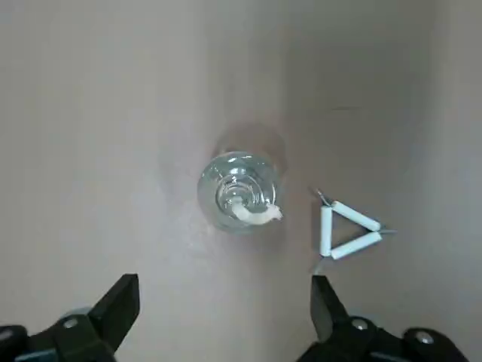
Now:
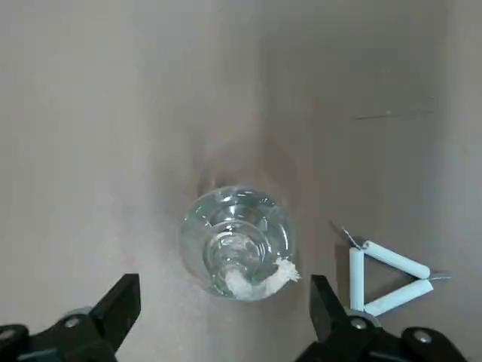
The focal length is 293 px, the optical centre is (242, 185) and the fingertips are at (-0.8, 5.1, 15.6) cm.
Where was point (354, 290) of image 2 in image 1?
[324, 238]
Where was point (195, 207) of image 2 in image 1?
[210, 165]
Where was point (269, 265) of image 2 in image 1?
[261, 206]
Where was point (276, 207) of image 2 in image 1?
[269, 168]
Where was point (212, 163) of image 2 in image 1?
[224, 137]
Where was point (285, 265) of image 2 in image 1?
[272, 207]
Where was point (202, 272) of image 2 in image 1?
[213, 211]
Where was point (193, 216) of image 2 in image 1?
[208, 174]
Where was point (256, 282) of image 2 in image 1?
[253, 212]
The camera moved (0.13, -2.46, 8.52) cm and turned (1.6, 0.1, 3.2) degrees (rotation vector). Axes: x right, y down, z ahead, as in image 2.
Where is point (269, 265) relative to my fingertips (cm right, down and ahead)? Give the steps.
Match in image 1: (261, 206)
Lens distortion: small
Without the rotation = (261, 206) rotated by (-1.6, -0.1, -3.2) degrees = (262, 213)
Parallax in y = 213 - 265 = -52 px
Pixels from centre = 213 - 185 = 28 px
Depth = (focal length * move down - pixels from centre * move ahead) / parallax = (293 * (-2.46) - 28 * 8.52) / (-52) = (-720.78 - 238.56) / (-52) = -959.34 / (-52) = 18.4 cm
Right of the camera = (x - centre x) * depth / focal length = (269 - 242) * 18.4 / 293 = 1.7 cm
Down from the camera = (y - centre y) * depth / focal length = (265 - 185) * 18.4 / 293 = 5.0 cm
From the fingertips = (right, down, depth) - fingertips = (1.7, 5.0, 18.4) - (-0.8, 5.1, 15.6) = (2.5, -0.1, 2.8) cm
Is that point where the fingertips would close? no
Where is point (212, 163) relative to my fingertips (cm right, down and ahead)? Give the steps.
Match in image 1: (224, 137)
Lens distortion: small, but the shift is too small to rely on once the turn is undone
Depth ~ 23.0 cm
Right of the camera = (x - centre x) * depth / focal length = (212 - 242) * 23.0 / 293 = -2.4 cm
Down from the camera = (y - centre y) * depth / focal length = (163 - 185) * 23.0 / 293 = -1.7 cm
From the fingertips = (right, down, depth) - fingertips = (-2.4, -1.7, 23.0) - (-0.8, 5.1, 15.6) = (-1.6, -6.8, 7.4) cm
Is that point where the fingertips would close? no
